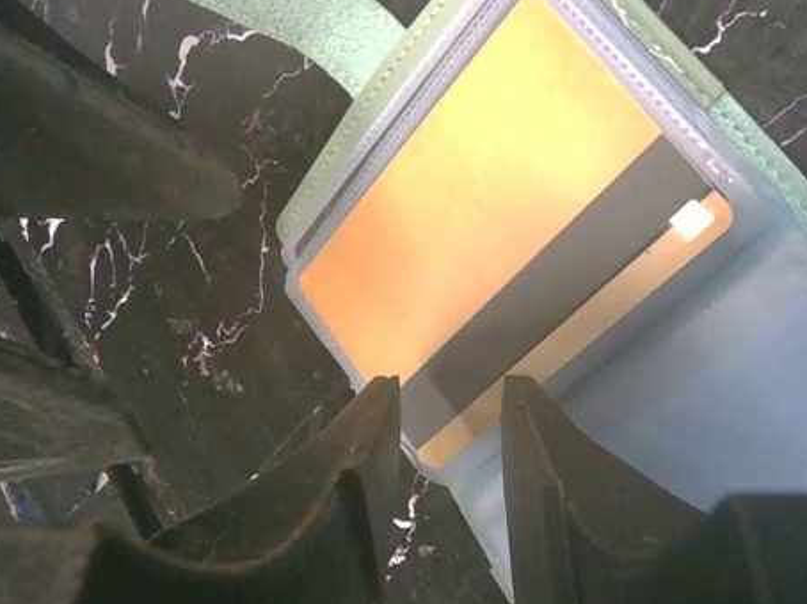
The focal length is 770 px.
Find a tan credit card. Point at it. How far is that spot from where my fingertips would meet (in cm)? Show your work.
Where the fingertips would meet: at (419, 383), depth ≈ 14.9 cm
Tan credit card: at (534, 212), depth ≈ 14.2 cm
Forward = object depth - fingertip depth = 14.2 - 14.9 = -0.7 cm
Right of the fingertips ≈ 2.1 cm
Down from the fingertips ≈ -3.2 cm
Distance = √(forward² + right² + down²) = √((-0.7)² + 2.1² + (-3.2)²) = 3.9 cm
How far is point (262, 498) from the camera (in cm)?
8.7
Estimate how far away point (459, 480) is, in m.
0.169
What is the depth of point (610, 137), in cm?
13.1
